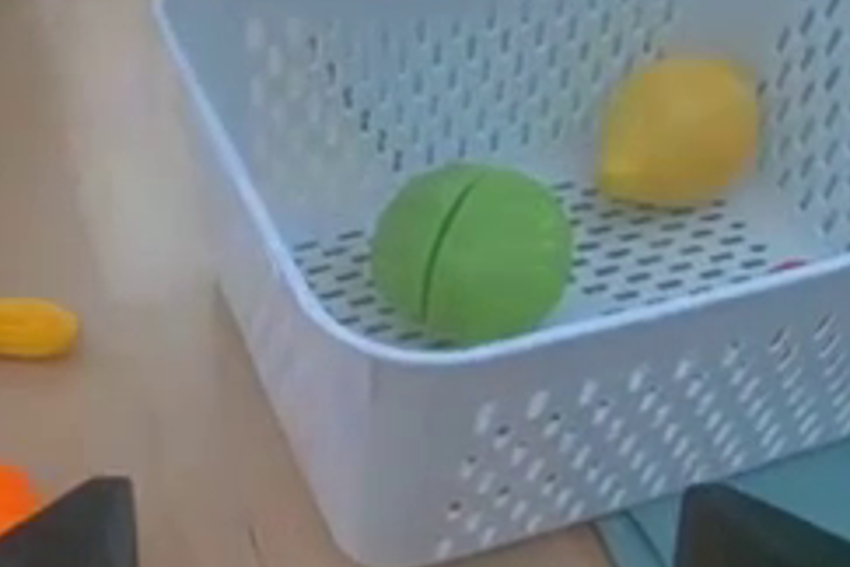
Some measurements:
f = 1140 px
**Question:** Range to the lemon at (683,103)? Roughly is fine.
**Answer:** 33 cm

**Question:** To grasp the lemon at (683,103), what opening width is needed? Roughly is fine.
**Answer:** 4 cm

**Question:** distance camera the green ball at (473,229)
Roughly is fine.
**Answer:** 29 cm

